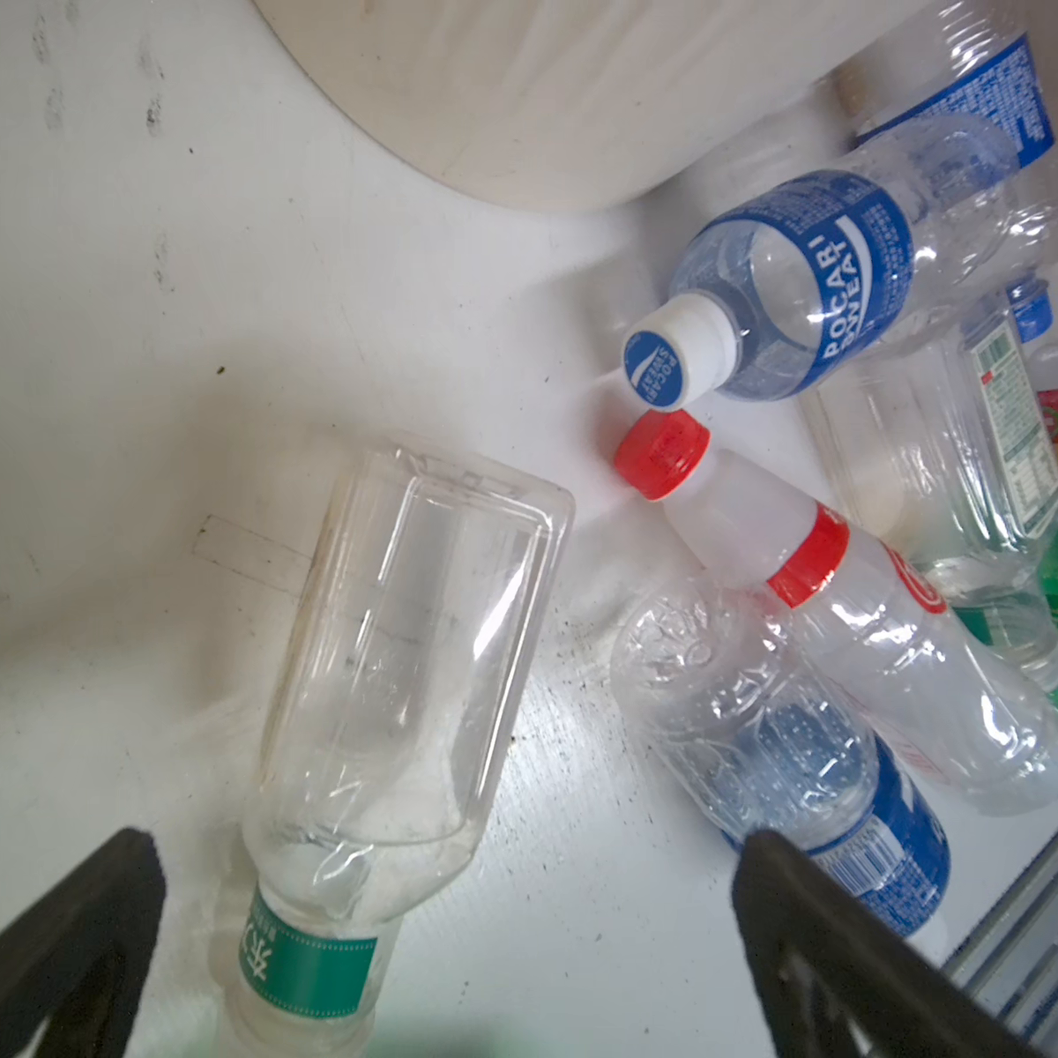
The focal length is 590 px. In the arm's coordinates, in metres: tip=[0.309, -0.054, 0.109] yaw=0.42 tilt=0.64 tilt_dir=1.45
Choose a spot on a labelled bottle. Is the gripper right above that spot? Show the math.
Labelled bottle: at (960, 714)
Spot straight below the gripper: (378, 771)
Gap right in the picture ≈ 0.211 m
Gap up in the picture ≈ -0.004 m
Picture right, in the arm's axes = (cos(yaw), sin(yaw)) = (cos(0.42), sin(0.42)) = (0.913, 0.408)
Picture up, in the arm's axes = (-sin(yaw), cos(yaw)) = (-0.408, 0.913)
Move = gap right × picture right + gap up × picture up = 0.211 × (0.913, 0.408) + (-0.004) × (-0.408, 0.913) = (0.194, 0.082) m
New position = tip + move = (0.309, -0.054) + (0.194, 0.082) = (0.503, 0.028) m
Length of the move = √(0.194² + 0.082²) = 0.211 m
Lined up (within 0.02 m)? 0.211 ≥ 0.02, so no
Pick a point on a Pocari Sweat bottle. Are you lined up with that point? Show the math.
Pocari Sweat bottle: at (854, 248)
Spot straight below the gripper: (378, 771)
Gap right in the picture ≈ 0.142 m
Gap up in the picture ≈ 0.135 m
Picture right, in the arm's axes = (cos(yaw), sin(yaw)) = (cos(0.42), sin(0.42)) = (0.913, 0.408)
Picture up, in the arm's axes = (-sin(yaw), cos(yaw)) = (-0.408, 0.913)
Move = gap right × picture right + gap up × picture up = 0.142 × (0.913, 0.408) + 0.135 × (-0.408, 0.913) = (0.075, 0.181) m
New position = tip + move = (0.309, -0.054) + (0.075, 0.181) = (0.384, 0.127) m
Length of the move = √(0.075² + 0.181²) = 0.196 m
Lined up (within 0.02 m)? 0.196 ≥ 0.02, so no
